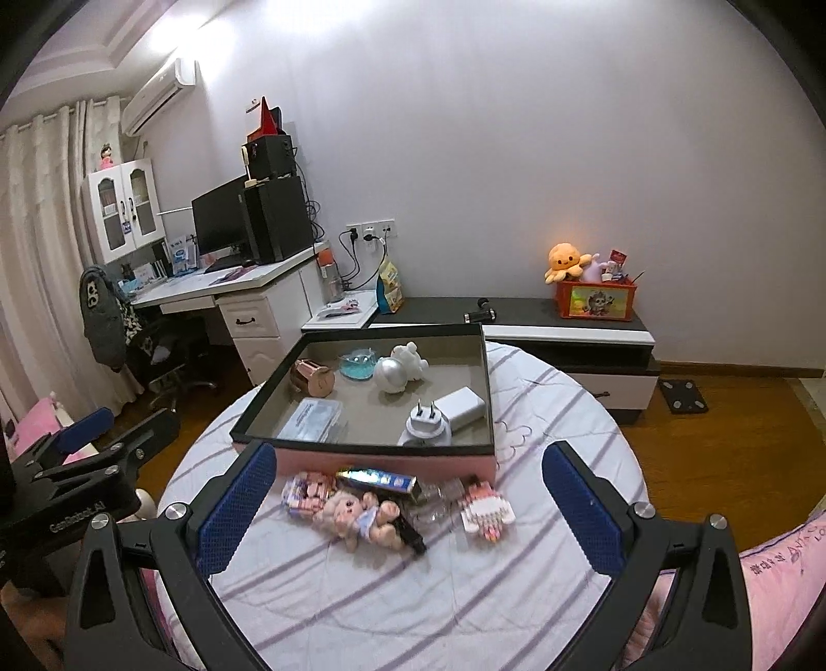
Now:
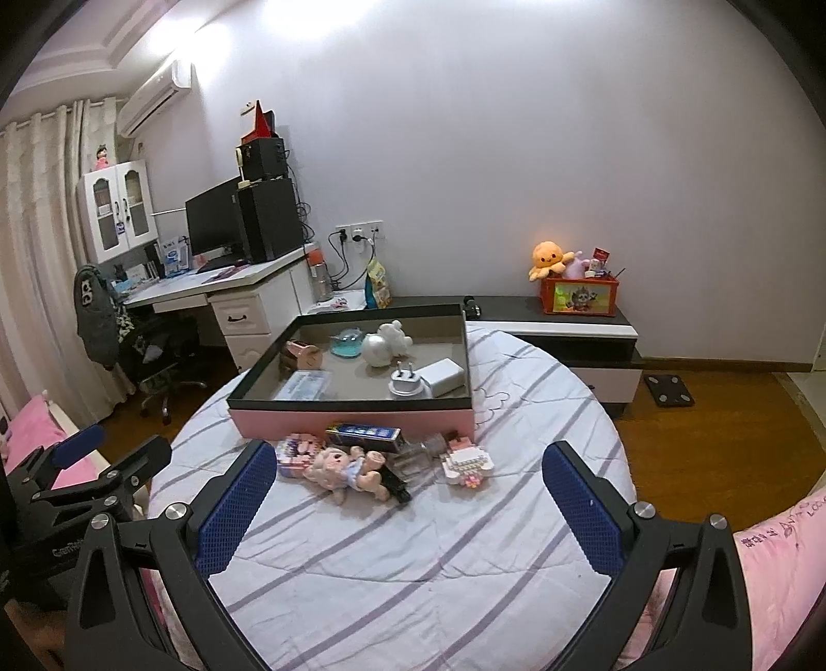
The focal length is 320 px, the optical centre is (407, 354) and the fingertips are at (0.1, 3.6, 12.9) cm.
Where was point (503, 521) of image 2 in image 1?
[521, 576]
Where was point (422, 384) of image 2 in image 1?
[442, 423]
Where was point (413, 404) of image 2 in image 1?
[432, 450]
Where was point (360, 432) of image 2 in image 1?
[374, 479]
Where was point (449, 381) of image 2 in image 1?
[469, 414]
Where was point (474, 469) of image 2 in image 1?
[494, 521]
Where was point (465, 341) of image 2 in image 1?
[485, 365]
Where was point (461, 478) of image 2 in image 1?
[480, 531]
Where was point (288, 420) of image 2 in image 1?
[296, 459]
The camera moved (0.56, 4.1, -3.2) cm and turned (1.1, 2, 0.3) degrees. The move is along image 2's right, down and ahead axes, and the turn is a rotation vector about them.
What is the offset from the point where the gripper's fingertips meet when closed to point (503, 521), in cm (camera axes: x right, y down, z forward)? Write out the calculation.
Same point in image 1: (521, 576)
Lens distortion: too large to triangulate
Depth ≈ 22.6 cm
Right of the camera ≈ 7.8 cm
Down from the camera ≈ 13.6 cm
From the fingertips = (right, down, depth) - fingertips = (7.8, 13.6, 22.6) - (0.1, 3.6, 12.9) = (7.7, 10.0, 9.7) cm
Would the fingertips close on that exact spot? no
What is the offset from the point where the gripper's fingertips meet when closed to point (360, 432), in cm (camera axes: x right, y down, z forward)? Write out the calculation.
Same point in image 1: (374, 479)
Lens distortion: too large to triangulate
Depth ≈ 29.0 cm
Right of the camera ≈ -4.4 cm
Down from the camera ≈ 7.3 cm
From the fingertips = (right, down, depth) - fingertips = (-4.4, 7.3, 29.0) - (0.1, 3.6, 12.9) = (-4.5, 3.7, 16.1) cm
Would the fingertips close on that exact spot? no
